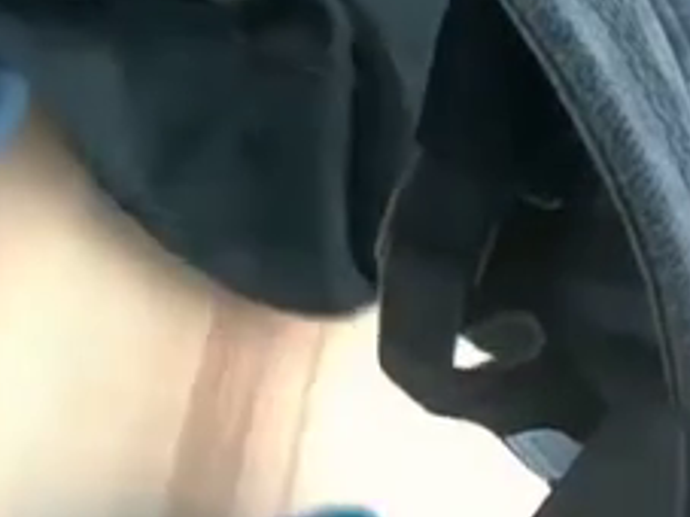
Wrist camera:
Would the spot at column 563, row 323 be more than 20 cm from the camera in this shot? Answer yes or no. No.
What depth does the camera see the spot at column 357, row 497 at? Answer in a sentence. From where the picture was taken, the spot at column 357, row 497 is about 45 cm away.
Quick check: how far is the spot at column 244, row 156 from the spot at column 560, row 369? Answer in a sentence. distance from the spot at column 244, row 156 to the spot at column 560, row 369 is roughly 30 cm
Which is the closer of the two, the spot at column 664, row 229 or the spot at column 560, row 369? Answer in a sentence. Checking the spot at column 664, row 229 against the spot at column 560, row 369, the one with less depth is the spot at column 664, row 229.
